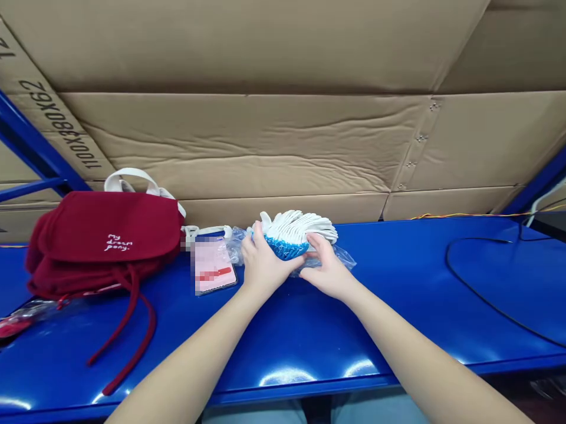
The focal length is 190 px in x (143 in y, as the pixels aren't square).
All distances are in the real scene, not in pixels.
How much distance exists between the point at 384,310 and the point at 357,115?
0.442 meters

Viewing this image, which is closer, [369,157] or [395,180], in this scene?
[369,157]

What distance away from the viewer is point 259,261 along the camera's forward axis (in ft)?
1.026

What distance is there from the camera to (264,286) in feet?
0.963

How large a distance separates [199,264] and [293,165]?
38.3 centimetres

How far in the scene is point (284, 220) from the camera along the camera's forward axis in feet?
1.310

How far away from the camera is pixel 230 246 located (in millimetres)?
418

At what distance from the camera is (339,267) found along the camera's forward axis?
0.275 meters

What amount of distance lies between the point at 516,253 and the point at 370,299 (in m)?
0.454

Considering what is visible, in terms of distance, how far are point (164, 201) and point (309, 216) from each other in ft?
1.059

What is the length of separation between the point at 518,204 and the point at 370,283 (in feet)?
2.151

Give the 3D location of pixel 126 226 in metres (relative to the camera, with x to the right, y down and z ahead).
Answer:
(-0.299, 0.038, 0.374)

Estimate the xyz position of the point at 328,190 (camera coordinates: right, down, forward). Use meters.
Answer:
(0.125, -0.075, 0.493)

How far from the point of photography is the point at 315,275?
26.8cm

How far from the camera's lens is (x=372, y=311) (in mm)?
232

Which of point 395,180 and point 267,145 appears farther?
point 395,180

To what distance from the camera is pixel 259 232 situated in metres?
0.328

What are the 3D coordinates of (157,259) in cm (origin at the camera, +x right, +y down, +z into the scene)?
(-24.7, 12.4, 38.1)

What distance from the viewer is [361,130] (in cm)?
38.4

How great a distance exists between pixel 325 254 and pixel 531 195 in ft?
2.481
